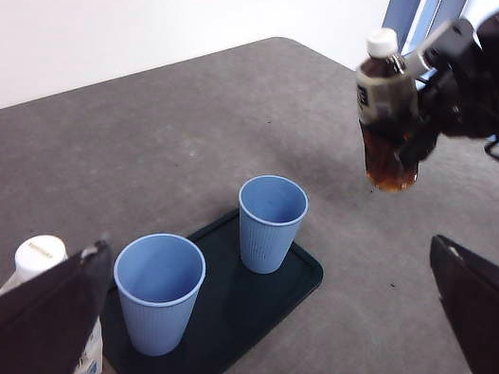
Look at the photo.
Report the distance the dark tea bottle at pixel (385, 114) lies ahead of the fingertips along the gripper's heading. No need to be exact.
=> 37cm
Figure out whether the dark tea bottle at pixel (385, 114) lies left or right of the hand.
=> right
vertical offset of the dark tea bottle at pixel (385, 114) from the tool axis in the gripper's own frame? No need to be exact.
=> 6cm down
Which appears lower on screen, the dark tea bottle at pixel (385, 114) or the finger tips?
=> the finger tips
